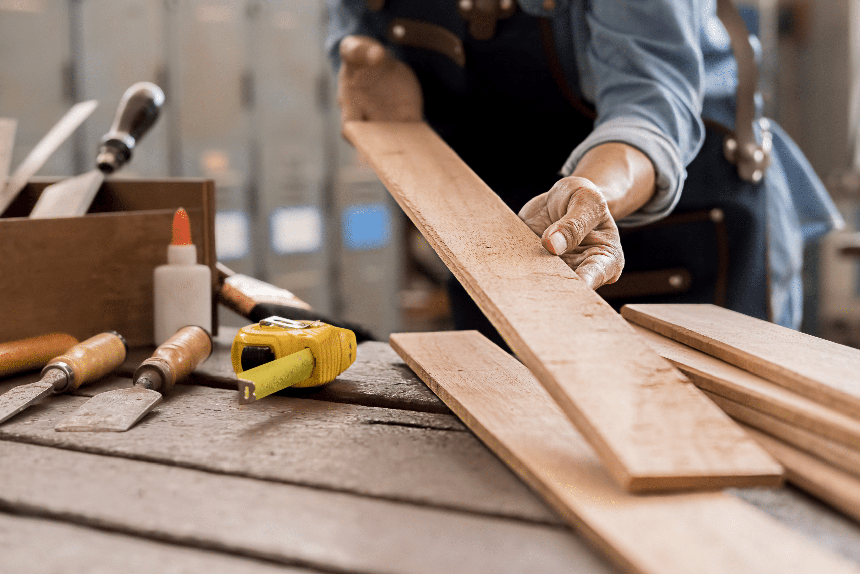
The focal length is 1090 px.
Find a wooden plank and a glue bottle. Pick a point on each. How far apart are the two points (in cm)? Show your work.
Wooden plank: at (561, 325), depth: about 76.5 cm
Glue bottle: at (180, 286), depth: about 104.6 cm
Offset in the image plane: about 33.2 cm
Depth offset = 104.6 - 76.5 = 28.1 cm
Distance = sqrt(offset in the image plane^2 + depth offset^2) = sqrt(33.2^2 + 28.1^2) = 43.5 cm
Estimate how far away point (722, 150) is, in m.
1.254
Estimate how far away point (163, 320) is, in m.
1.054
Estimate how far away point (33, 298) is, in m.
0.990
